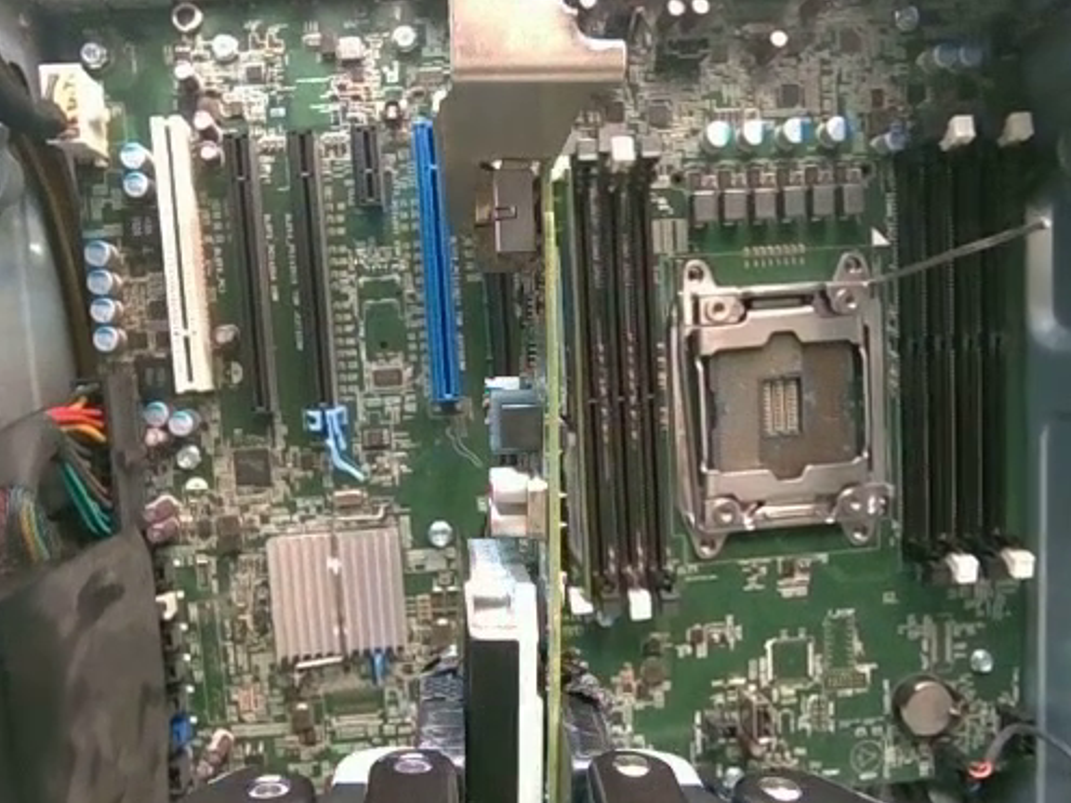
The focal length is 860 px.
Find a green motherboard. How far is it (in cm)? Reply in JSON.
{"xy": [362, 343], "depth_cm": 28.6}
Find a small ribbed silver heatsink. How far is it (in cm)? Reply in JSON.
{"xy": [334, 591], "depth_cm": 28.9}
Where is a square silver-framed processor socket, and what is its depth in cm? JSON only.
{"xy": [782, 397], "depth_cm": 29.5}
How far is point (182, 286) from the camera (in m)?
0.27
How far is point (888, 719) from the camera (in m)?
0.31
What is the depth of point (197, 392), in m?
0.28
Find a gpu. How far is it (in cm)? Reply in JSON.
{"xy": [511, 656], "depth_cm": 12.3}
